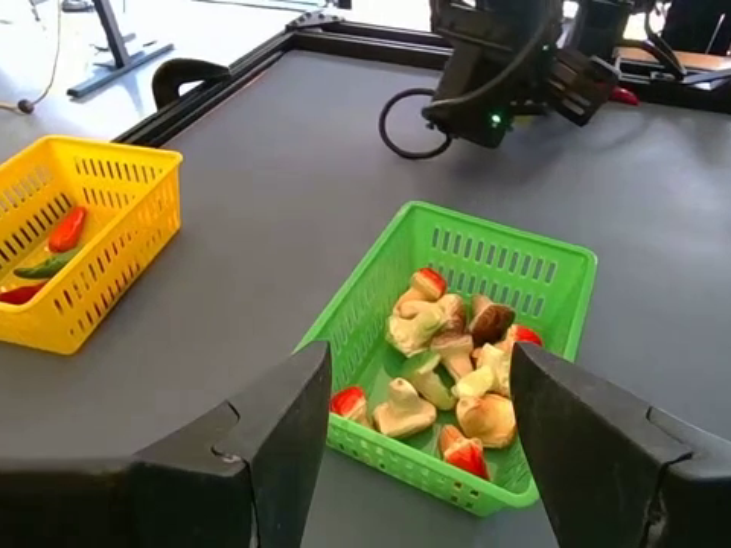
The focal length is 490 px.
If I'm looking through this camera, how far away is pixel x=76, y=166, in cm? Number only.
36.8
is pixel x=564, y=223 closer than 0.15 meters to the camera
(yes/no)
no
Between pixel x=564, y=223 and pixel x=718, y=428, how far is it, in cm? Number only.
17.5
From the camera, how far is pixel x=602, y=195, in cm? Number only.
39.8
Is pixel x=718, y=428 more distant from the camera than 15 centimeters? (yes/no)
yes
